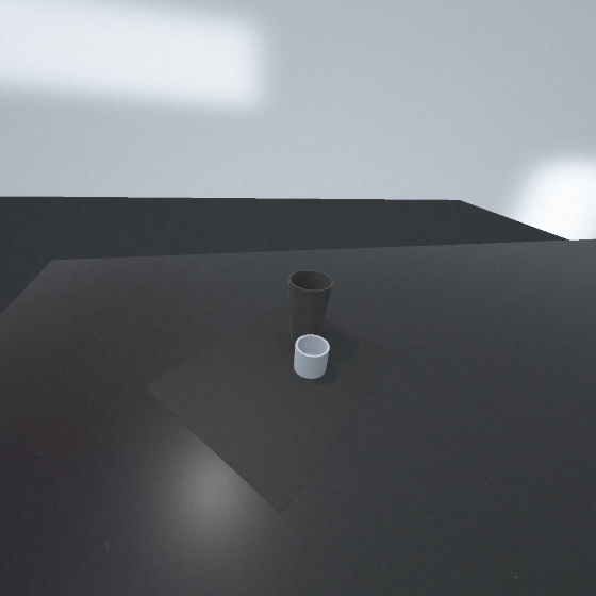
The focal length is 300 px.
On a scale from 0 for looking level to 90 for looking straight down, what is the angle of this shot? 31 degrees.
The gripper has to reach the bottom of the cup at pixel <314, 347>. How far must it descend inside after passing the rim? 3.2 cm.
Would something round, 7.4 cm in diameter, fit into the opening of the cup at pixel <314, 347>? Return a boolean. False
